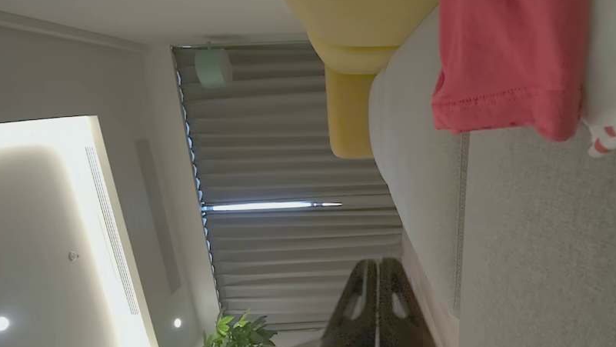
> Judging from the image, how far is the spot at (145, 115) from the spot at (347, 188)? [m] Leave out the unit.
1.94
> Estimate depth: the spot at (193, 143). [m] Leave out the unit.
3.92
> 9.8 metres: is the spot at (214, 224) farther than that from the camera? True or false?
false
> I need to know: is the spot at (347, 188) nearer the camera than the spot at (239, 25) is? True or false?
false
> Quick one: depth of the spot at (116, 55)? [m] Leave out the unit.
3.45
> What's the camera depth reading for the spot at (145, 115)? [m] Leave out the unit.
3.81
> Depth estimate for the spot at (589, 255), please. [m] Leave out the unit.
0.15
